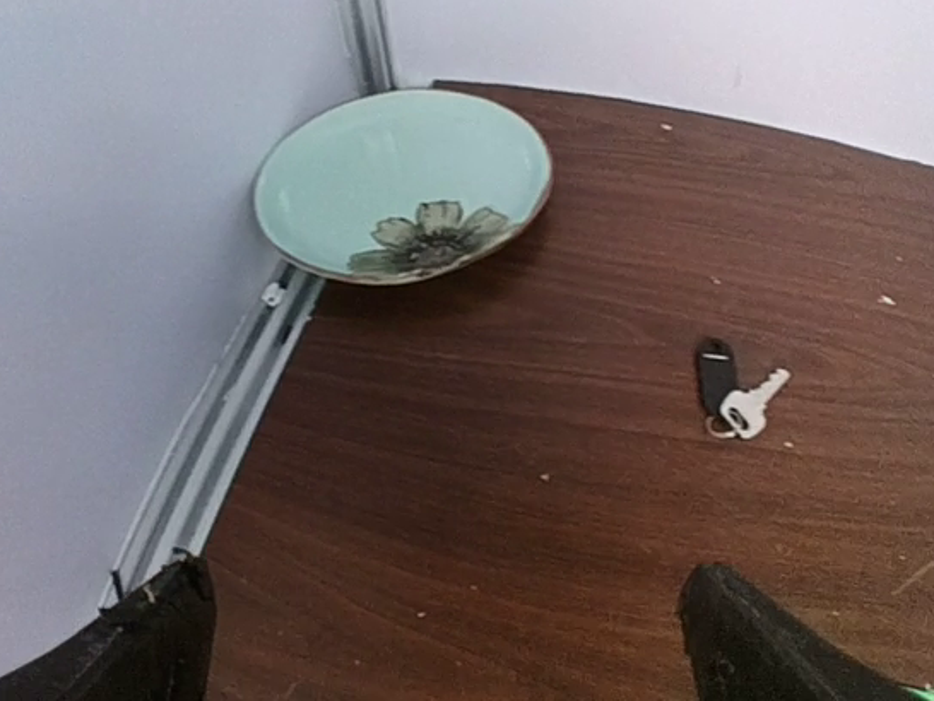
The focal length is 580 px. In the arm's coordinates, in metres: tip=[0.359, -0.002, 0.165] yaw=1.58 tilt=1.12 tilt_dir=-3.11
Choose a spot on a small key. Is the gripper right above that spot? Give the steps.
Small key: pixel (743, 406)
Spot straight below the gripper: (474, 661)
Error right in the picture ≈ 0.144 m
Error up in the picture ≈ 0.113 m
Picture right, in the arm's axes = (cos(yaw), sin(yaw)) = (cos(1.58), sin(1.58)) = (-0.009, 1.000)
Picture up, in the arm's axes = (-sin(yaw), cos(yaw)) = (-1.000, -0.009)
Move = error right × picture right + error up × picture up = 0.144 × (-0.009, 1.000) + 0.113 × (-1.000, -0.009) = (-0.114, 0.143) m
New position = tip + move = (0.359, -0.002) + (-0.114, 0.143) = (0.245, 0.141) m
Length of the move = √((-0.114)² + 0.143²) = 0.183 m
Lined up (within 0.02 m)? 0.183 ≥ 0.02, so no
